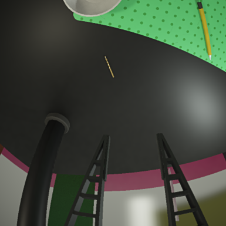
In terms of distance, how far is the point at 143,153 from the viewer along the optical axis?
0.562 meters

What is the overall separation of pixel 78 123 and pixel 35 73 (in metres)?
0.212

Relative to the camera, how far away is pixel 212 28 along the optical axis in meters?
0.203

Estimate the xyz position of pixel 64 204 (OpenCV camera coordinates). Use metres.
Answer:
(-0.809, 1.419, 1.723)

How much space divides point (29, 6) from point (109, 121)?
392 mm

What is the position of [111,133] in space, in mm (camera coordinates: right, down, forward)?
(-7, 72, 472)

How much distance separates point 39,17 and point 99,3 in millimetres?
142

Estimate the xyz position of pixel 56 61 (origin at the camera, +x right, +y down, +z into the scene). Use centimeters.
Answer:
(-14.2, -12.3, 29.8)

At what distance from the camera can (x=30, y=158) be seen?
28.91 inches

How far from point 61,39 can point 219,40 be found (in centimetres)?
36.9

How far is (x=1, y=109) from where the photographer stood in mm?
443

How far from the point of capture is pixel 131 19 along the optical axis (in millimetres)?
223

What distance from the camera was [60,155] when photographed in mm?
630

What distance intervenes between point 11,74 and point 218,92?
0.634m

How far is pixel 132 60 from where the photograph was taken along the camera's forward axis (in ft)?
0.941

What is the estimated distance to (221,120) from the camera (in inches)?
15.72

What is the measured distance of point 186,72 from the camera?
0.291m
